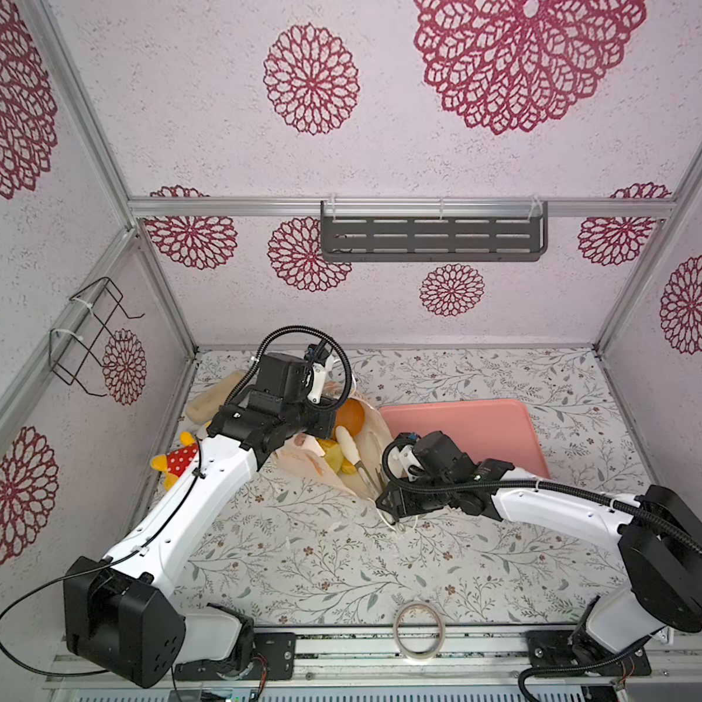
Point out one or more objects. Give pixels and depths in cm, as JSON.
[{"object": "white paper bag", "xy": [377, 440], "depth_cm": 95.9}, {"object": "round orange fake bun", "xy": [350, 415], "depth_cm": 93.2}, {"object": "yellow fake croissant", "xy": [331, 451], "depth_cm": 88.1}, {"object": "pink plastic tray", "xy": [507, 433], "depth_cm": 105.9}]
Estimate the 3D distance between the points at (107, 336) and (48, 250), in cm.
17.2
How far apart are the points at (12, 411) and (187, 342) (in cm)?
62.6
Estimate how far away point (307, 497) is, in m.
0.960
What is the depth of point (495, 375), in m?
1.184
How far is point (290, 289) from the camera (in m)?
1.136
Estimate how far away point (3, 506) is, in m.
0.660
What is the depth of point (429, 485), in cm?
73.1
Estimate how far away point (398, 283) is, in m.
1.133
